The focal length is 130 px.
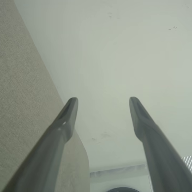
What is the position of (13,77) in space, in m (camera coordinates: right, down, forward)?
(-0.156, -0.035, 0.256)

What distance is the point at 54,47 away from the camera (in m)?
0.548

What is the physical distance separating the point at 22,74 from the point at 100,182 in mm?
1079

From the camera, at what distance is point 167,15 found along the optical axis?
48.4 centimetres

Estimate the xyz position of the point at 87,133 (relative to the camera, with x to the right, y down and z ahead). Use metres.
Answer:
(-0.056, 0.251, 0.894)

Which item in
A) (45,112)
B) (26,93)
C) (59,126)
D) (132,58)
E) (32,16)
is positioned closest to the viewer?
(59,126)

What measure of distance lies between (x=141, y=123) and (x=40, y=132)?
0.932 feet

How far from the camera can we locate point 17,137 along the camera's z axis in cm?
23.7

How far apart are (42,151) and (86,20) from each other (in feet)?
1.750

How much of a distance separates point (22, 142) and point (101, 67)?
457mm

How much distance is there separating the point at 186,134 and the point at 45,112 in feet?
3.419

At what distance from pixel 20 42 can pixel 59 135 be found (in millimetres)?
311

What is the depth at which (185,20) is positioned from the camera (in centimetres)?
49.1

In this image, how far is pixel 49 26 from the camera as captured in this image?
0.500 metres

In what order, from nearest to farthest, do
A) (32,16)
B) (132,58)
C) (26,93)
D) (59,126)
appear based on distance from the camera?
(59,126), (26,93), (32,16), (132,58)

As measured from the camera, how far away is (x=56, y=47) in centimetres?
54.9

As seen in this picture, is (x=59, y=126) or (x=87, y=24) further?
(x=87, y=24)

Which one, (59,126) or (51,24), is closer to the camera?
(59,126)

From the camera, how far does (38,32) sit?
510 mm

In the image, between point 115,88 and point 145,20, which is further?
point 115,88

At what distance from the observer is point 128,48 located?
1.848ft

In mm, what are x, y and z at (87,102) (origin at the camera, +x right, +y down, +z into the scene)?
(-50, 34, 734)

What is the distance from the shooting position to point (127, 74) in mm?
643
